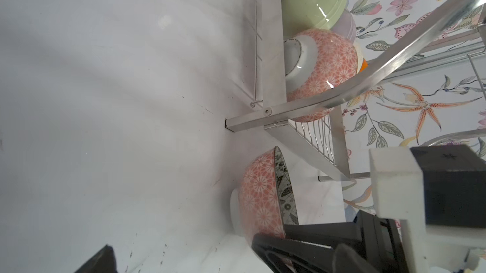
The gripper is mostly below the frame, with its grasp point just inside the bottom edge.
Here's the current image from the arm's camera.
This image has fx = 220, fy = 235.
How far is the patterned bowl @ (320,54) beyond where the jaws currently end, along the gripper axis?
19.5 cm.
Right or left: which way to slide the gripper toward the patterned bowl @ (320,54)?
Right.
